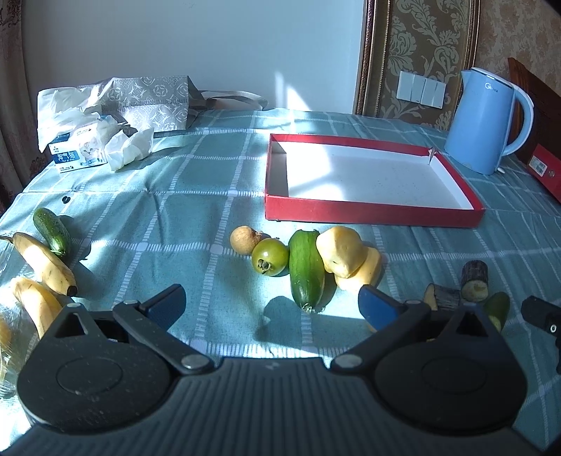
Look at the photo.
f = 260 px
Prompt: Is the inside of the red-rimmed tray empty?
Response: Yes, it is empty.

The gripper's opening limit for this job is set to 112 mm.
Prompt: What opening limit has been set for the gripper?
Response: 112 mm

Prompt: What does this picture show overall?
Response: A table with a teal cloth holds assorted fruit and vegetables, a red-rimmed tray and a blue jug, with black gripper parts in the foreground.

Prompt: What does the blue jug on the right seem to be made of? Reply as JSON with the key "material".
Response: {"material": "plastic"}

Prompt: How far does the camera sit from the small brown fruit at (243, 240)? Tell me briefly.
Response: 24.9 cm, roughly.

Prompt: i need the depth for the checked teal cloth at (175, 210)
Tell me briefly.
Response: Maybe 30.8 cm.

